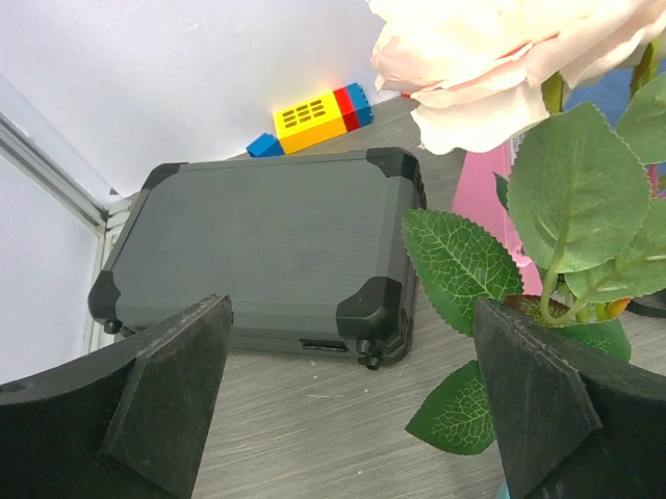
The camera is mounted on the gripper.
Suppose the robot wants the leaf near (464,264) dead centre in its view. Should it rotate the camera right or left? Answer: Right
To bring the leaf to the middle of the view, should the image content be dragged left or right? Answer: Left
